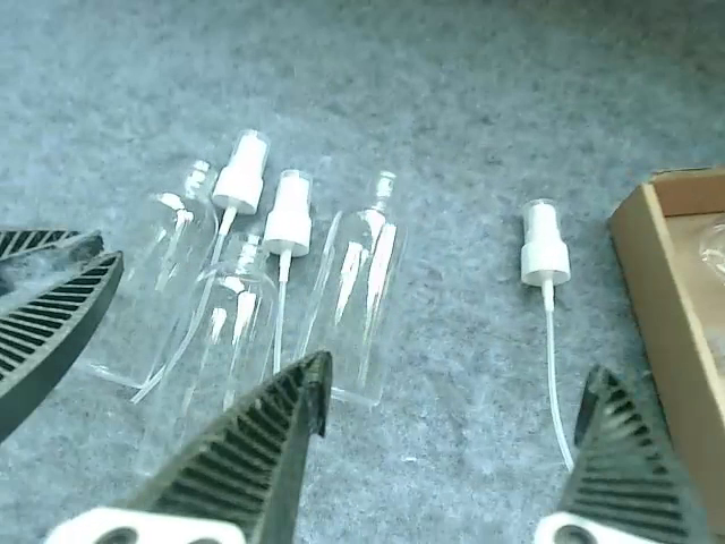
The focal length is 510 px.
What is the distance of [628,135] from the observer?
0.295 meters

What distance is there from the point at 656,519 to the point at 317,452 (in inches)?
6.86

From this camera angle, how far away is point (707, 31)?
0.325m

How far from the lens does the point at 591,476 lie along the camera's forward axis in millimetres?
89

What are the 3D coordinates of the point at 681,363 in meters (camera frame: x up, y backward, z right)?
(-0.039, -0.220, 0.131)

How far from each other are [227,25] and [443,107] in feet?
0.477

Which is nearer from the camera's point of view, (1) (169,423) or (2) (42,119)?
(1) (169,423)

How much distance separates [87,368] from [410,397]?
0.153m

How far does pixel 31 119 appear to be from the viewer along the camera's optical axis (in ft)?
0.959

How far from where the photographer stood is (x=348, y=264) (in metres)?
0.264

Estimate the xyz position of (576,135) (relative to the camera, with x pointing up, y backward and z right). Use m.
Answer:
(0.079, -0.295, 0.115)

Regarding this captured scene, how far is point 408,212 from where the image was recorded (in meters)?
0.275

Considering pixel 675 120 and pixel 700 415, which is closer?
pixel 700 415

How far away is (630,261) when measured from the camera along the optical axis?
0.253 metres

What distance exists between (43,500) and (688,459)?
0.923 ft

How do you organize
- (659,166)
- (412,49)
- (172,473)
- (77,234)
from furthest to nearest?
(412,49) > (659,166) > (77,234) > (172,473)

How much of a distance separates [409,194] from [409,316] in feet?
0.227

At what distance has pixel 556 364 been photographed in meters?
0.248

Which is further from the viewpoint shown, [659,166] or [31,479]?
[659,166]

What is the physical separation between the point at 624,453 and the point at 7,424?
150mm

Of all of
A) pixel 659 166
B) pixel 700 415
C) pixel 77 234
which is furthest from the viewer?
pixel 659 166

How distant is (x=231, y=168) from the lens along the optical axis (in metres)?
0.262

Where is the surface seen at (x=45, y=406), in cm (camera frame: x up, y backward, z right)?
(-6.2, -23.6, -15.2)
